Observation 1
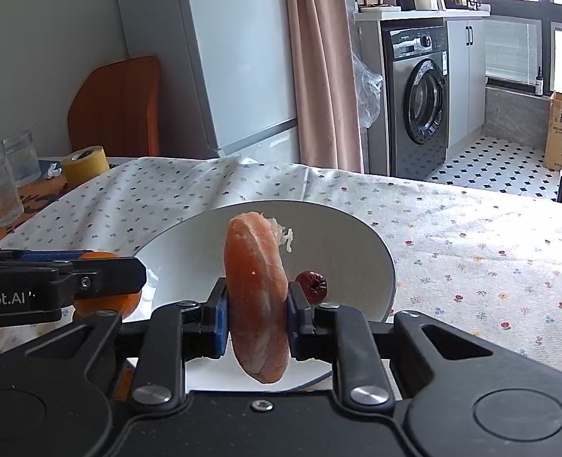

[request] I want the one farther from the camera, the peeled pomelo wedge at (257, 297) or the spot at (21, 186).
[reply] the spot at (21, 186)
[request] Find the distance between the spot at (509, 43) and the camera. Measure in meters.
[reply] about 1.99 m
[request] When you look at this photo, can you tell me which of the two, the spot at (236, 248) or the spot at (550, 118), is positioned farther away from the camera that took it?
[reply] the spot at (550, 118)
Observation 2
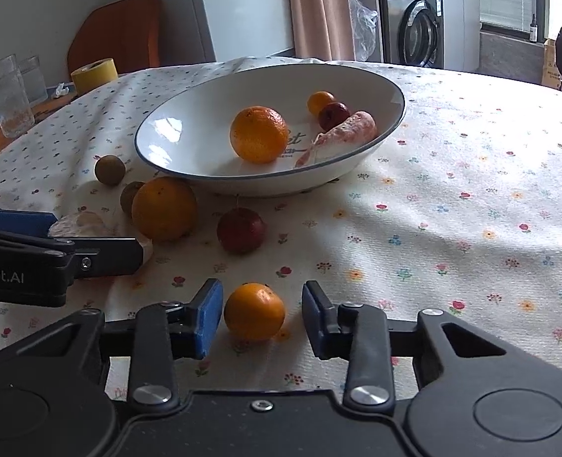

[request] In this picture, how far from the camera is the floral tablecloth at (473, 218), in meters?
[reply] about 0.20 m
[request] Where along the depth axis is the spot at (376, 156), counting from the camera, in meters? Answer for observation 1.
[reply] about 1.61 m
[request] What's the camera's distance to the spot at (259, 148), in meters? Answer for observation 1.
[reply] about 1.14 m
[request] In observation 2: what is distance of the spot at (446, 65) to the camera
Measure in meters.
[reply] about 1.89 m
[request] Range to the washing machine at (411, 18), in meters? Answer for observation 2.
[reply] about 1.49 m
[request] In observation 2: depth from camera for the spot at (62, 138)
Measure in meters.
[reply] about 0.39 m
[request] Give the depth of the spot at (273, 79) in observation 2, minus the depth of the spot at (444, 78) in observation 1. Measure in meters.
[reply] -1.39 m
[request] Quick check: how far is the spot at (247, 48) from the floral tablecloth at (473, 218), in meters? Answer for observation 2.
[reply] about 1.04 m
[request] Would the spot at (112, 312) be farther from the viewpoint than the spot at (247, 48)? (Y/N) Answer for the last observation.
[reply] N
